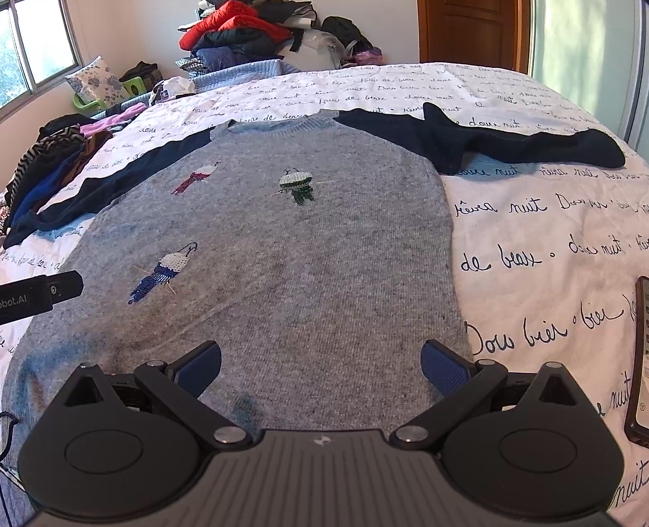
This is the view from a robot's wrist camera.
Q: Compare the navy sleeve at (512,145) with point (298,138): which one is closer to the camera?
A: the navy sleeve at (512,145)
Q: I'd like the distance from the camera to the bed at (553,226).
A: 9.0 inches
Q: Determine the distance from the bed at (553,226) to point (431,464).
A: 10.8 inches
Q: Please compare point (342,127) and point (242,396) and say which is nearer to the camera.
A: point (242,396)
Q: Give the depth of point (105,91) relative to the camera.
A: 64.9 inches
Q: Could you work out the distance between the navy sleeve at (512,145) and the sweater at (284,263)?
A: 11.6 inches
